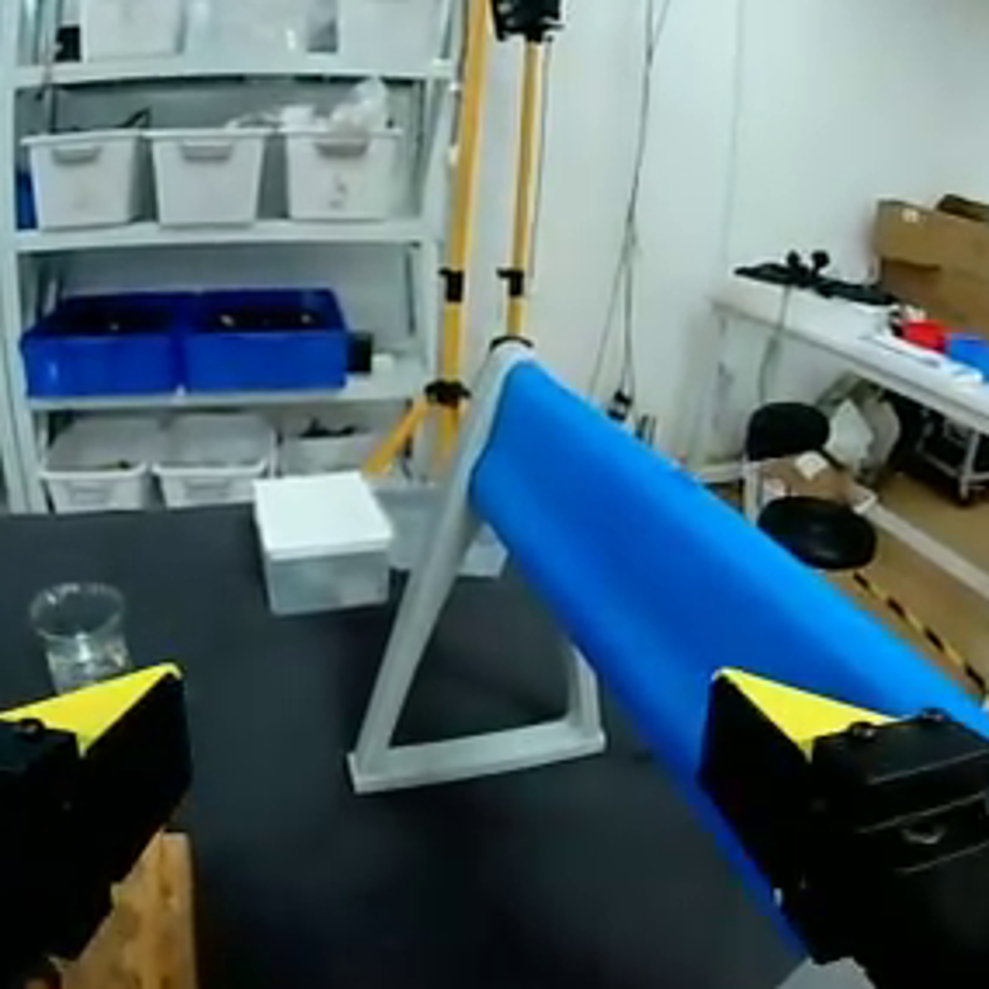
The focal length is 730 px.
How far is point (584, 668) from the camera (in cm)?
41.8
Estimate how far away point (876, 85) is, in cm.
265.7
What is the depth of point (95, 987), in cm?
18.7
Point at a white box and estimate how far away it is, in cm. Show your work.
Pixel: (324, 546)
Endpoints: (261, 549), (392, 536)
Apparent span = √((392 − 261)² + (549 − 536)²) = 132 px
True span ≈ 10.6 cm
Distance from the camera = focal length × true span ÷ apparent span = 730 × 10.6 ÷ 132 = 58.6 cm
